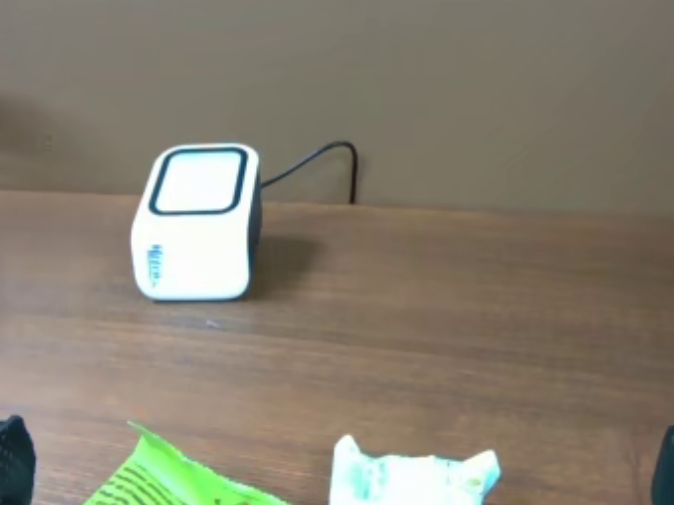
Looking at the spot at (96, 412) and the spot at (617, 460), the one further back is the spot at (96, 412).
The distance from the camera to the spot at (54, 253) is 578 mm.
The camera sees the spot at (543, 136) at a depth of 581 mm.
